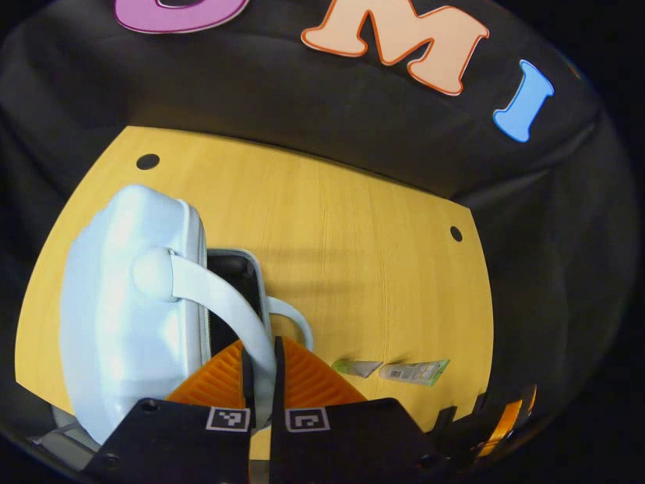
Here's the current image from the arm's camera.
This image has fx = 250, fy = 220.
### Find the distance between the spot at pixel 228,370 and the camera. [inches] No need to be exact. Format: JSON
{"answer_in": 3}

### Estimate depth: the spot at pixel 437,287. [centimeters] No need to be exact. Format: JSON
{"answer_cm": 40}

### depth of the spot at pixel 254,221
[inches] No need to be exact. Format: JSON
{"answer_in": 12}

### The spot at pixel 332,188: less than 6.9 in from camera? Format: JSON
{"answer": false}

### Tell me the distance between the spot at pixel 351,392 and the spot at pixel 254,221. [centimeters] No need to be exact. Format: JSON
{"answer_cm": 27}

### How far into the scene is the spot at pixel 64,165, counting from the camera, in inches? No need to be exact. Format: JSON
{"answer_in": 13}

